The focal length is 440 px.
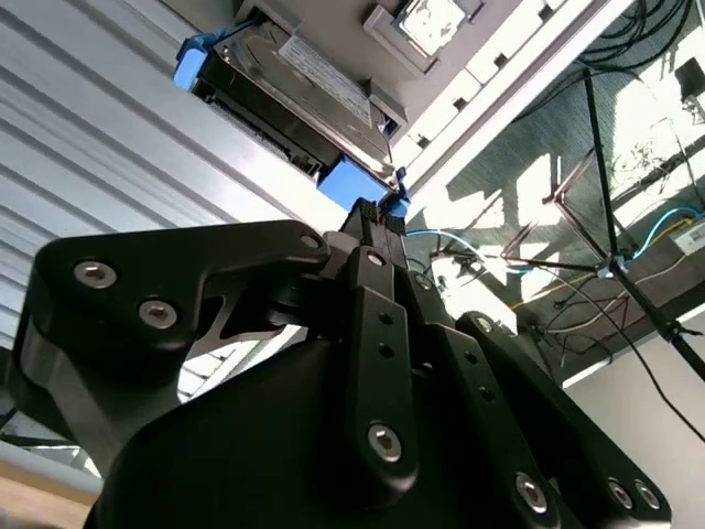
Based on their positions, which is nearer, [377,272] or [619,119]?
[377,272]

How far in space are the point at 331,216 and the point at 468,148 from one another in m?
0.129

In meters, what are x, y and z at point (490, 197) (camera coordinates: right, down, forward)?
(0.413, -0.191, 1.284)

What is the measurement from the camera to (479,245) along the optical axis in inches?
53.88

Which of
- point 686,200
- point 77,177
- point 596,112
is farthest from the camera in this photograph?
point 686,200

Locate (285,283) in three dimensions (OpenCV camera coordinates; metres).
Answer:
(-0.016, 0.005, 0.107)

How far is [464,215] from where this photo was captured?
131.7cm

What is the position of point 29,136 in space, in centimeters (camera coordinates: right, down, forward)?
(-25.7, -10.1, 34.4)

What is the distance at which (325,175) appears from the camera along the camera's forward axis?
19.7cm

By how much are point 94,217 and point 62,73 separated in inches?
4.77

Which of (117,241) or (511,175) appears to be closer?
(117,241)

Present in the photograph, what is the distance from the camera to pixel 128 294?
71mm

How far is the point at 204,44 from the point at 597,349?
1362 millimetres

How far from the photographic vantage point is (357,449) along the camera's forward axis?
0.061m

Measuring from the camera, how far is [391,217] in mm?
169

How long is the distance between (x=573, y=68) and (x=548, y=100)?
0.090 meters

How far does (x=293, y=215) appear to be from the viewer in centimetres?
38.5

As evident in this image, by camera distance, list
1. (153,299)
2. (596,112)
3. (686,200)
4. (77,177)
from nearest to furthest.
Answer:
(153,299), (77,177), (596,112), (686,200)

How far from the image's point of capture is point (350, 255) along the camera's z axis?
125 millimetres

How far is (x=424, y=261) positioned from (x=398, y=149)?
1.076 metres

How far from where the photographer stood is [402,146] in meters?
0.350

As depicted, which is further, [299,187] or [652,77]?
[652,77]

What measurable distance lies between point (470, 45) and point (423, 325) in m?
0.260
